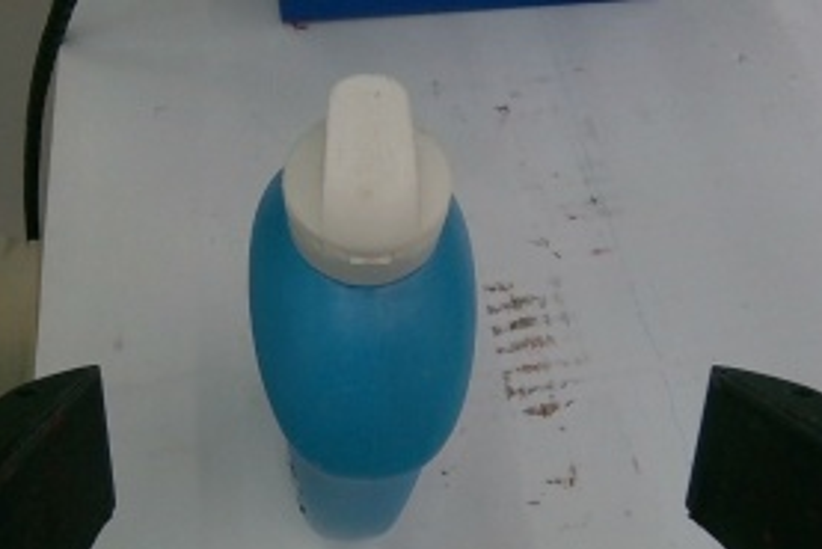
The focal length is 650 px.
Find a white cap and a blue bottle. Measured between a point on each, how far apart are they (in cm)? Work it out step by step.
White cap: pixel (366, 182), depth ≈ 11.5 cm
Blue bottle: pixel (363, 259), depth ≈ 12.1 cm
Difference in the image plane ≈ 1.3 cm
Depth difference = 12.1 - 11.5 = 0.6 cm
Total distance = √(difference in the image plane² + depth difference²) = √(1.3² + 0.6²) = 1.4 cm
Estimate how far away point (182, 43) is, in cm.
38.9
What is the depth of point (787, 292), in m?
0.328
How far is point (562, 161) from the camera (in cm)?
35.7
